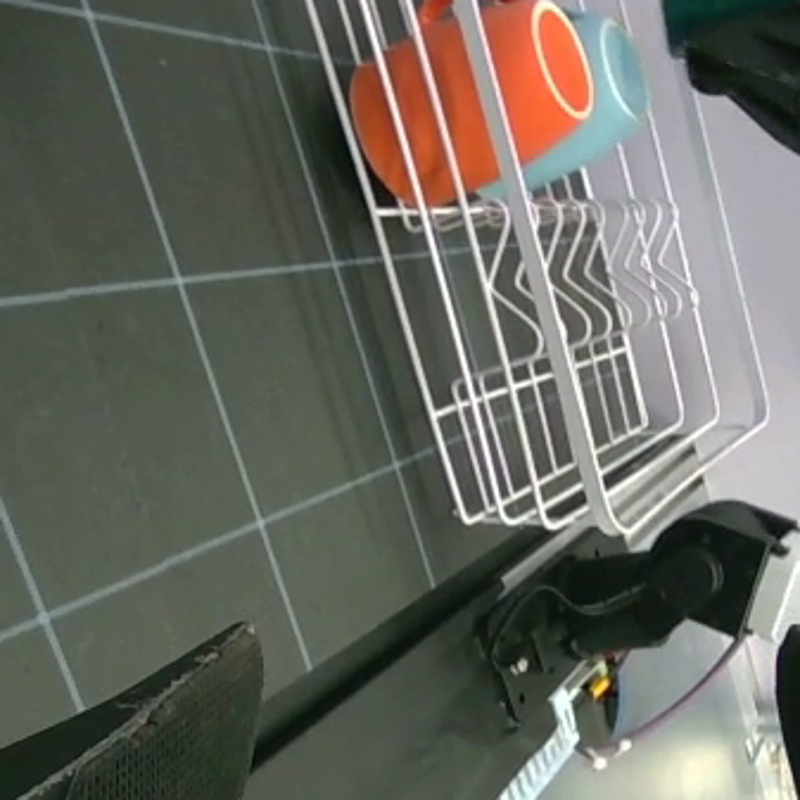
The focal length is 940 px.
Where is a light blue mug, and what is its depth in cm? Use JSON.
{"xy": [623, 98], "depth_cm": 50.4}
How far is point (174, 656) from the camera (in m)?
0.364
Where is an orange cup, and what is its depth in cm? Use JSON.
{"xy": [532, 39], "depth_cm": 42.7}
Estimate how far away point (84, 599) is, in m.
0.335
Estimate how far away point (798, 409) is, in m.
0.810
